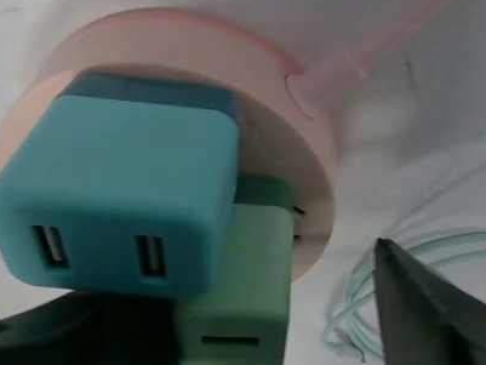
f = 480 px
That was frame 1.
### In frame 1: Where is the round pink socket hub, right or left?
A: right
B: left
B

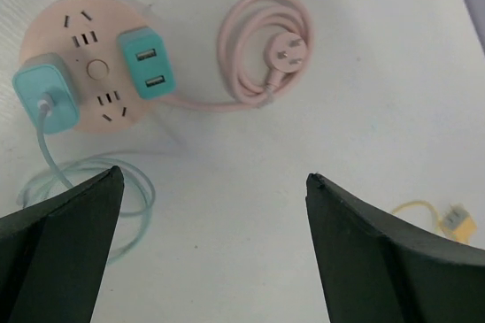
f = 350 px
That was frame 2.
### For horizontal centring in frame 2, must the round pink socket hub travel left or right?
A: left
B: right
B

